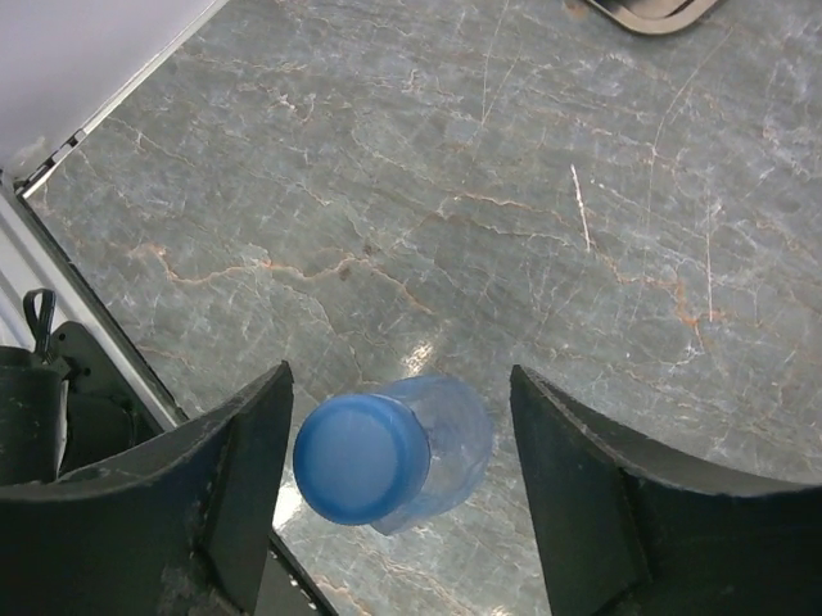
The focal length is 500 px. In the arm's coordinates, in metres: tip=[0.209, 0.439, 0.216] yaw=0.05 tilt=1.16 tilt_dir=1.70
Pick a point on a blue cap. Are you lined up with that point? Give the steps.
Blue cap: pixel (361, 448)
Spot straight below the gripper: (458, 421)
Offset right in the picture ≈ -0.006 m
Offset up in the picture ≈ -0.020 m
Picture right, in the arm's axes = (cos(yaw), sin(yaw)) = (cos(0.05), sin(0.05)) = (0.999, 0.050)
Picture up, in the arm's axes = (-sin(yaw), cos(yaw)) = (-0.050, 0.999)
Move = offset right * picture right + offset up * picture up = -0.006 * (0.999, 0.050) + (-0.020) * (-0.050, 0.999) = (-0.005, -0.020) m
Goal = tip + move = (0.209, 0.439) + (-0.005, -0.020) = (0.204, 0.419) m
Distance to move = sqrt((-0.005)^2 + (-0.020)^2) = 0.021 m
Lined up (within 0.02 m)? 0.021 >= 0.02, so no
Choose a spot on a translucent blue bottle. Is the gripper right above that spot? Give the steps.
Translucent blue bottle: pixel (392, 456)
Spot straight below the gripper: (458, 421)
Offset right in the picture ≈ 0.002 m
Offset up in the picture ≈ -0.022 m
Picture right, in the arm's axes = (cos(yaw), sin(yaw)) = (cos(0.05), sin(0.05)) = (0.999, 0.050)
Picture up, in the arm's axes = (-sin(yaw), cos(yaw)) = (-0.050, 0.999)
Move = offset right * picture right + offset up * picture up = 0.002 * (0.999, 0.050) + (-0.022) * (-0.050, 0.999) = (0.003, -0.022) m
Goal = tip + move = (0.209, 0.439) + (0.003, -0.022) = (0.212, 0.417) m
Distance to move = sqrt(0.003^2 + (-0.022)^2) = 0.022 m
Lined up (within 0.02 m)? 0.022 >= 0.02, so no
